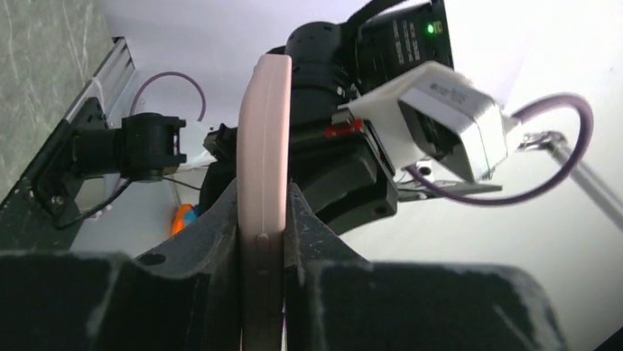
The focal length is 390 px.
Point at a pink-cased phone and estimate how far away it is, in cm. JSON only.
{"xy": [264, 111], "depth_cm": 9.9}
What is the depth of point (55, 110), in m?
0.501
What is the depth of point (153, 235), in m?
0.822
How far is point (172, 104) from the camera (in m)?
0.831
